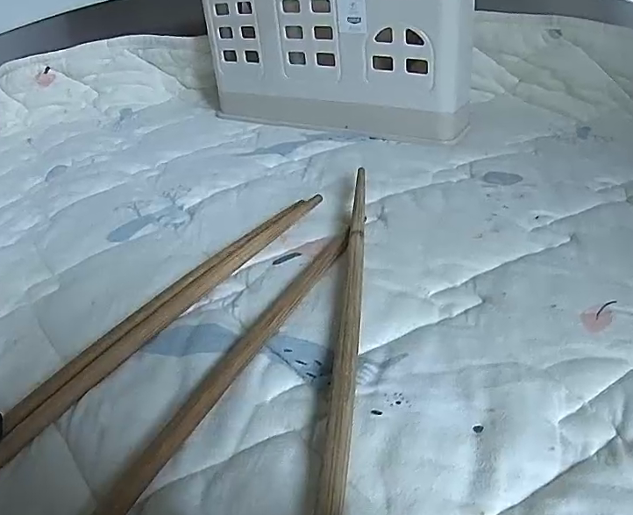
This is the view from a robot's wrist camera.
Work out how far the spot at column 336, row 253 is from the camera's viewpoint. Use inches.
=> 9.4 inches.
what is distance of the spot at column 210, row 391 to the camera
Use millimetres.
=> 172 millimetres.
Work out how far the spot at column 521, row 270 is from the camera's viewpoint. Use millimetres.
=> 223 millimetres.
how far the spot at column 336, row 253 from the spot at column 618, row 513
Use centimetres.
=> 15.5 centimetres.
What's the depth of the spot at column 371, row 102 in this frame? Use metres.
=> 0.355 metres.
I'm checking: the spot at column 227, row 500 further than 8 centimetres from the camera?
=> Yep.
